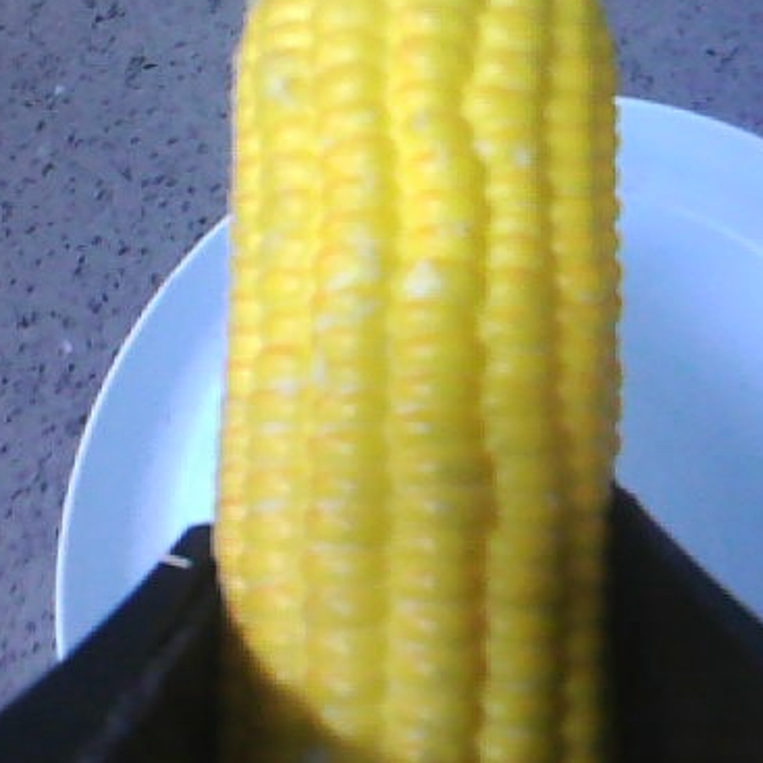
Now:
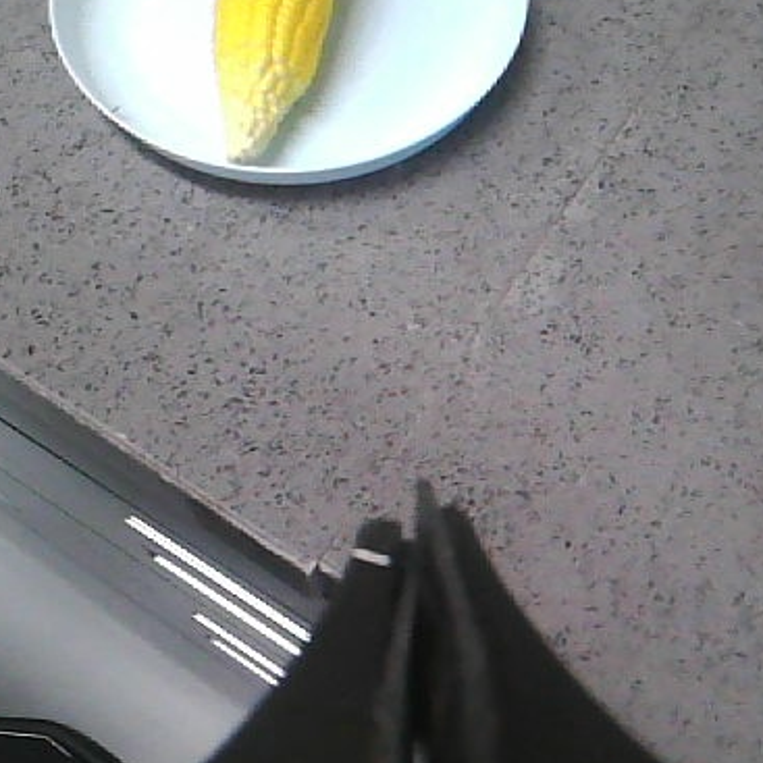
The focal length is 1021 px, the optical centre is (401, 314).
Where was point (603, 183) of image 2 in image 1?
out of view
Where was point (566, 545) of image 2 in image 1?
out of view
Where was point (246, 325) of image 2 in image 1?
out of view
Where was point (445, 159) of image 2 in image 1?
out of view
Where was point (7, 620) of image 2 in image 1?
hidden
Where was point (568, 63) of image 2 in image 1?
out of view
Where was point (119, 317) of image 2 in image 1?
out of view
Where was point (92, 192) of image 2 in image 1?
out of view
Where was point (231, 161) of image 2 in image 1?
out of view
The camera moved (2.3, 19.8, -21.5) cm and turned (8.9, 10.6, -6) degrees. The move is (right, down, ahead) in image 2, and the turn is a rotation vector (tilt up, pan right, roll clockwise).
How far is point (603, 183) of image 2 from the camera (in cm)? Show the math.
In image 1: out of view, so can't triangulate
Estimated depth ~ 38.0 cm
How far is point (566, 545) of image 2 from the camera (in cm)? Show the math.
In image 1: out of view, so can't triangulate
Estimated depth ~ 31.4 cm
